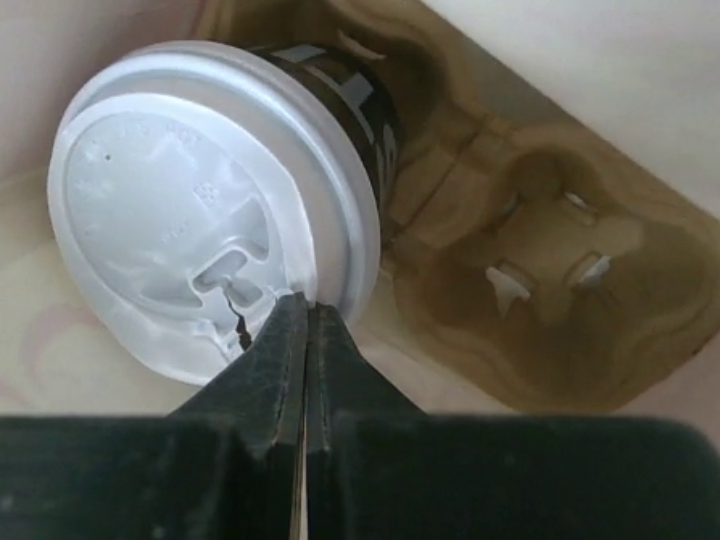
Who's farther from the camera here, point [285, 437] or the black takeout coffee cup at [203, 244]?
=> black takeout coffee cup at [203, 244]
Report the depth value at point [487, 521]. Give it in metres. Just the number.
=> 0.032
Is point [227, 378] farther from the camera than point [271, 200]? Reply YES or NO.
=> NO
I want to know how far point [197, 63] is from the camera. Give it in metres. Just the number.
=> 0.126
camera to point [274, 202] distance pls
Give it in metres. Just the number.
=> 0.124
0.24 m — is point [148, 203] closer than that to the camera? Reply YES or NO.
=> YES
